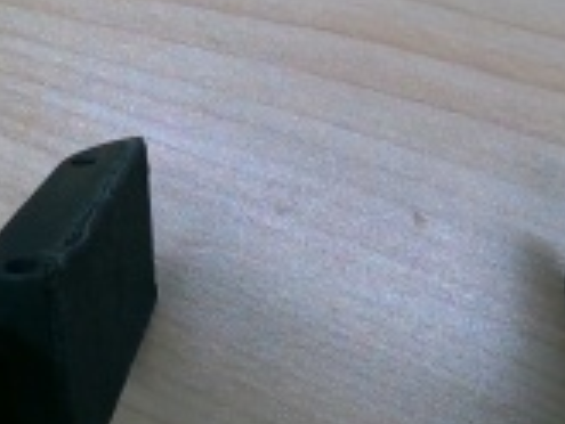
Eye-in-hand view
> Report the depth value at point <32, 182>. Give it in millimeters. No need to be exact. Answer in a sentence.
From the lens, point <32, 182> is about 116mm away.
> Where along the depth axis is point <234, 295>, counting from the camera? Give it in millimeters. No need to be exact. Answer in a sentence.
Along the camera's viewing axis, point <234, 295> is 107mm out.
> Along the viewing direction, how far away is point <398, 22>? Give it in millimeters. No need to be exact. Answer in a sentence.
Point <398, 22> appears at a camera distance of 128mm.
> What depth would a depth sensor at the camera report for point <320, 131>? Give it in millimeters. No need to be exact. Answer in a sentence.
Point <320, 131> sits 118mm from the camera.
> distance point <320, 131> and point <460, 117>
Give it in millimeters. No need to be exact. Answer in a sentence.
The direct distance between point <320, 131> and point <460, 117> works out to 23mm.
